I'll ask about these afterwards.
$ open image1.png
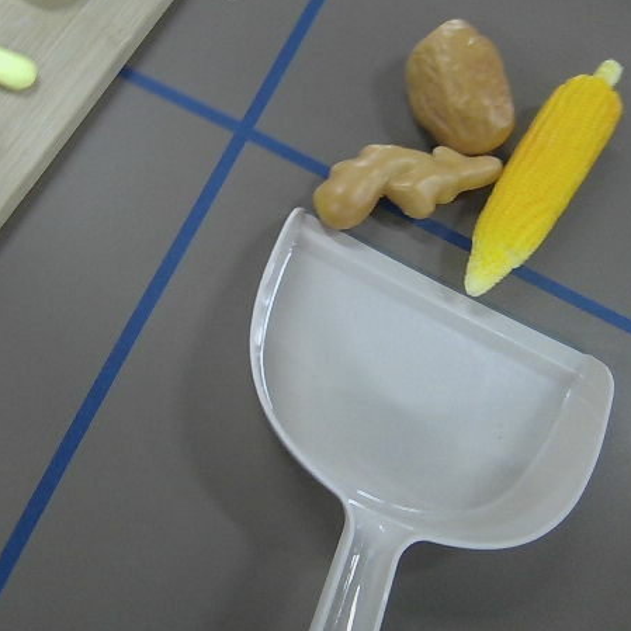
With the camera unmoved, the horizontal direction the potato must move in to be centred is left.
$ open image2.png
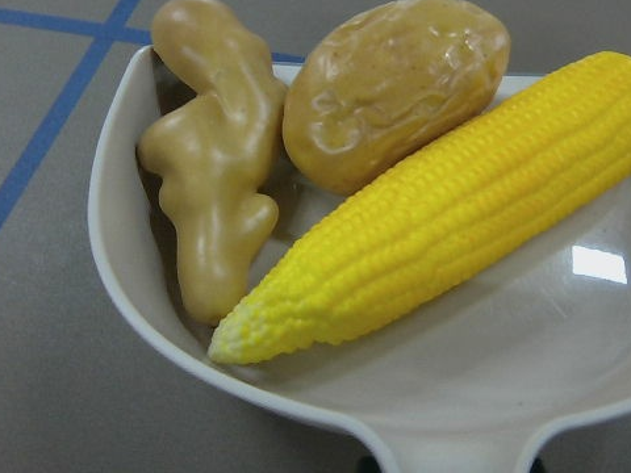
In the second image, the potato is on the right.
